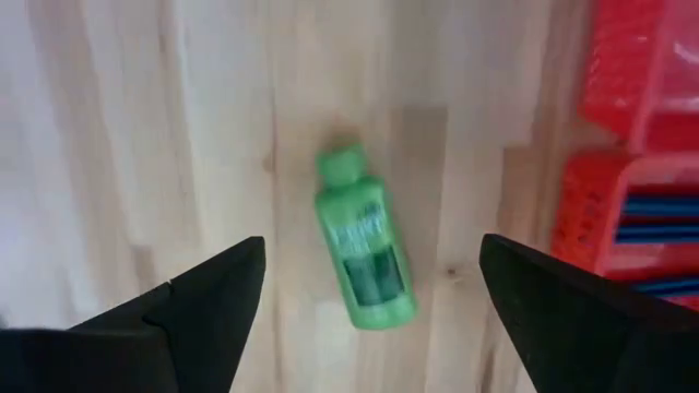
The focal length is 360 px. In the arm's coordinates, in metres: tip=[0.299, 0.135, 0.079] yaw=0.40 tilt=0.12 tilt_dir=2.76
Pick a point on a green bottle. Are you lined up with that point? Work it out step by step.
Green bottle: pixel (366, 257)
Where the gripper would land: (382, 201)
Error right in the picture: about -0.007 m
Error up in the picture: about -0.029 m
Picture right, in the arm's axes = (cos(yaw), sin(yaw)) = (cos(0.40), sin(0.40)) = (0.921, 0.389)
Picture up, in the arm's axes = (-sin(yaw), cos(yaw)) = (-0.389, 0.921)
Move = error right * picture right + error up * picture up = -0.007 * (0.921, 0.389) + (-0.029) * (-0.389, 0.921) = (0.005, -0.029) m
New position = tip + move = (0.299, 0.135) + (0.005, -0.029) = (0.304, 0.106) m
Length of the move = sqrt(0.005^2 + (-0.029)^2) = 0.029 m
Lined up (within 0.02 m)? 0.029 >= 0.02, so no
